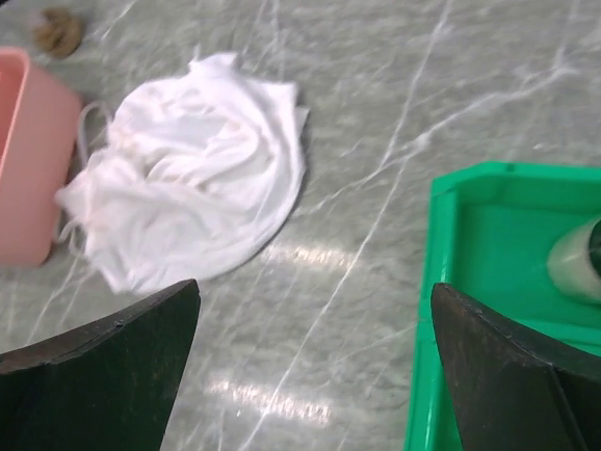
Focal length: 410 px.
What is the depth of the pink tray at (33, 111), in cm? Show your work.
Real span ≈ 21.8 cm
Edge pixels: (34, 64), (34, 265)
Apparent span = 265 − 64 = 201 px
Distance = focal length × real span ÷ apparent span = 410 × 21.8 ÷ 201 = 44.5 cm
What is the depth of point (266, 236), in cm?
40.6
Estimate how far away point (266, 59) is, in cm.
45.0
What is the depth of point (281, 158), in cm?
40.4
